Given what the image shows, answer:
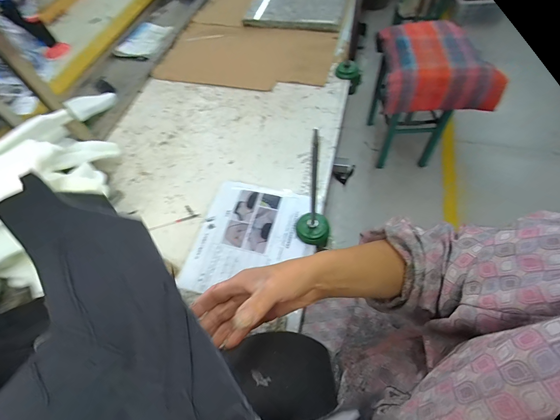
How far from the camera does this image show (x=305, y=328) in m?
0.56

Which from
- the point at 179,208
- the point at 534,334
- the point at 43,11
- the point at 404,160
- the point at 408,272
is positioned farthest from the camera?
the point at 404,160

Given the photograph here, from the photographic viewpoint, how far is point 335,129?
0.65 m

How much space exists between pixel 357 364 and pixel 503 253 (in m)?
0.25

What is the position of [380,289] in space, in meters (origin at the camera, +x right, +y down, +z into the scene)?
(0.118, 0.094, 0.342)

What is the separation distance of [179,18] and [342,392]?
105.1cm

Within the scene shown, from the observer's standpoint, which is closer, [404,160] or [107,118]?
[107,118]

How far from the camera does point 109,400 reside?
18.2 cm

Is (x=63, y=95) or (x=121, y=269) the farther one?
(x=63, y=95)

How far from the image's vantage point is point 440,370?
250 millimetres

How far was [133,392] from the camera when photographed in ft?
0.59

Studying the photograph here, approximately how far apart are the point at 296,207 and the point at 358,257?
0.772 feet

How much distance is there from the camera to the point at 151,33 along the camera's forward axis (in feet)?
2.95

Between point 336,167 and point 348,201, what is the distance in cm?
17.3

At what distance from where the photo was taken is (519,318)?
0.24 m

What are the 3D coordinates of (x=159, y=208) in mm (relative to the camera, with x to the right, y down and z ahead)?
(-238, -3, 569)

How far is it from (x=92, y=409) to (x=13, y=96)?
84.2 centimetres

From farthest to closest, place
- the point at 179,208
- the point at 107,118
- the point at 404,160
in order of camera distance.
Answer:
the point at 404,160
the point at 107,118
the point at 179,208

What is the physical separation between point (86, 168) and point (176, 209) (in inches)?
6.61

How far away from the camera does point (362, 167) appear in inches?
57.38

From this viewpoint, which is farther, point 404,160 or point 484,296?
point 404,160

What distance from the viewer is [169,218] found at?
55.3 centimetres

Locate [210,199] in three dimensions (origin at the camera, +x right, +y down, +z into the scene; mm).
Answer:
(-138, -21, 570)
